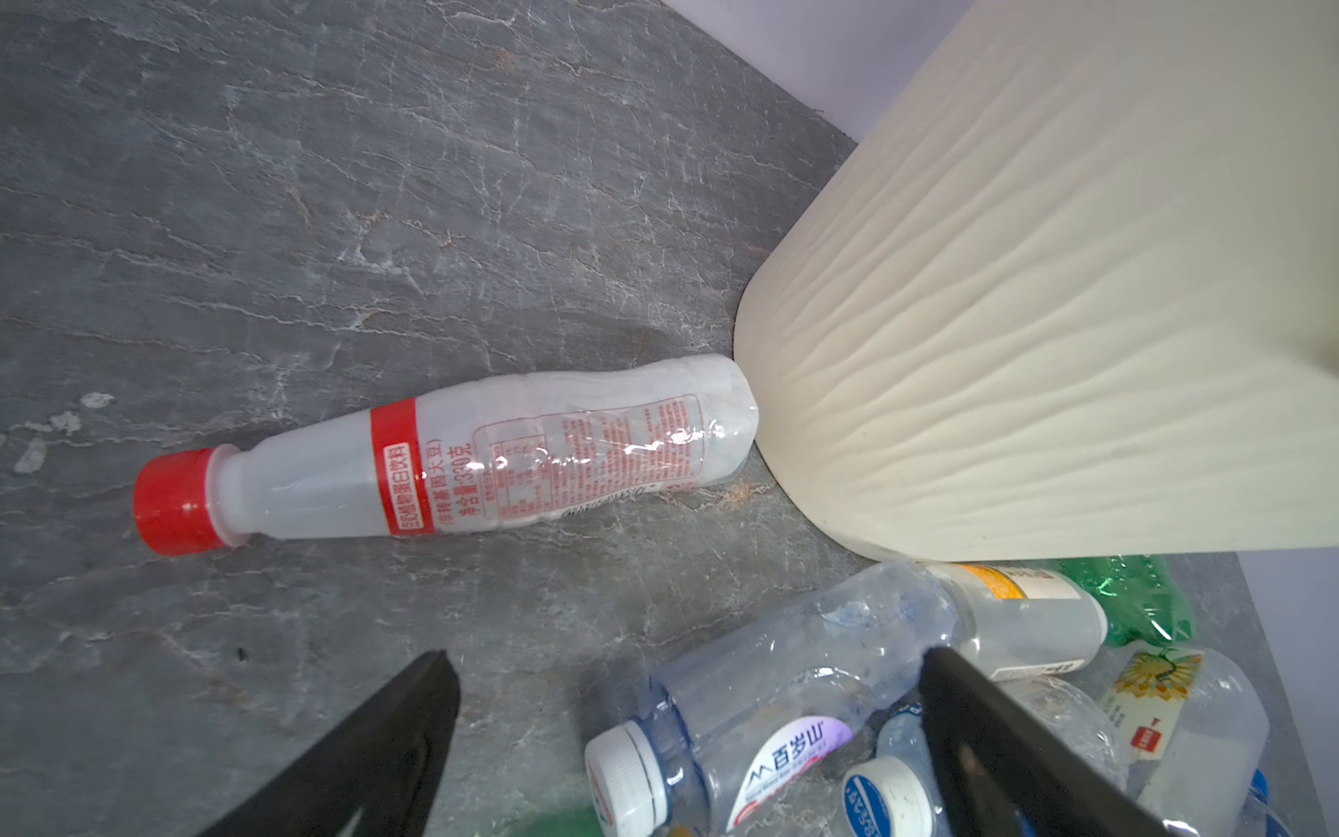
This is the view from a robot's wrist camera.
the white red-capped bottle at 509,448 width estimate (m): 0.047
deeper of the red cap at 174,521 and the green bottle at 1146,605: green bottle
